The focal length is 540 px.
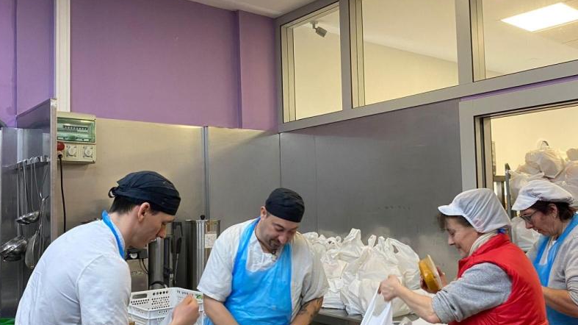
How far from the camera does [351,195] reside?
3.93 m

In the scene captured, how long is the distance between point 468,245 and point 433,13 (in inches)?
106

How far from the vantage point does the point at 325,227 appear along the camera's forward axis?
415 centimetres

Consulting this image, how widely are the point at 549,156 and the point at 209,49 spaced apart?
264 centimetres

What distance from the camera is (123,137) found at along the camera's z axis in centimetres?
366

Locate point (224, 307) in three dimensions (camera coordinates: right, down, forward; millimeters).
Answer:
(-273, 614, 2281)

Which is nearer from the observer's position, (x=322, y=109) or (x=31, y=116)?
(x=31, y=116)

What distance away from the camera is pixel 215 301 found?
228 centimetres

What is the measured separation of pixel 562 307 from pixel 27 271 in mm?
2803

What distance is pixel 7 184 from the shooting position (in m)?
3.27

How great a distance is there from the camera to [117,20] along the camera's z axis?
393 cm

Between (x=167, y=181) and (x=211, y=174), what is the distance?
2.39 m

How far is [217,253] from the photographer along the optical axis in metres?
2.31

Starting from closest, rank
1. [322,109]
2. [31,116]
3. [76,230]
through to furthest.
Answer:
[76,230] → [31,116] → [322,109]

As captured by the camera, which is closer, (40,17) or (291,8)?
(40,17)

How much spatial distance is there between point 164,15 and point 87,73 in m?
0.78

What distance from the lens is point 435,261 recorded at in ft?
10.9

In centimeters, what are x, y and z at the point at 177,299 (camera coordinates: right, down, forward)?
(-64, 79, 312)

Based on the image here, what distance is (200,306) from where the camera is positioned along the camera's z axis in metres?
2.89

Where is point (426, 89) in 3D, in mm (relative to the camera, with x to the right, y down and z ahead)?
(919, -488, 3634)

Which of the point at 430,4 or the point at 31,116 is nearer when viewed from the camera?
the point at 31,116

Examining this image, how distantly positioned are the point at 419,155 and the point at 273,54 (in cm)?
186

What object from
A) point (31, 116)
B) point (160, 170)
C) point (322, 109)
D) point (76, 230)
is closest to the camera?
point (76, 230)
